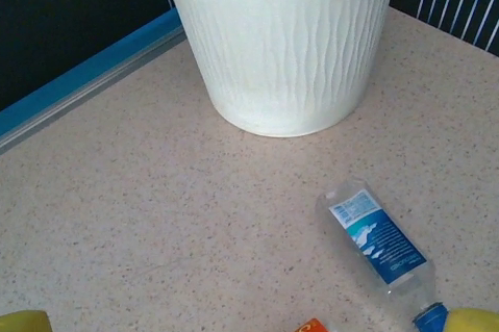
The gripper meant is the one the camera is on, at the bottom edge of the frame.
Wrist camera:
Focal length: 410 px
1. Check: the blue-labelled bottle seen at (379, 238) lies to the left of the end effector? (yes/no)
no
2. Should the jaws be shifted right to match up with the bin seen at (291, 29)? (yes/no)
yes
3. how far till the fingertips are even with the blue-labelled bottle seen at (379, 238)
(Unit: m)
0.233
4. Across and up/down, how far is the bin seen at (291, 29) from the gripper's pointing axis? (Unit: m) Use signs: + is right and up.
0.043, 0.031
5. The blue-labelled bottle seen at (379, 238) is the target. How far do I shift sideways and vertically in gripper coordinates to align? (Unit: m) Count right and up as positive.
0.121, -0.135
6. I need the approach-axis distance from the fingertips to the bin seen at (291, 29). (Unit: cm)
31.7
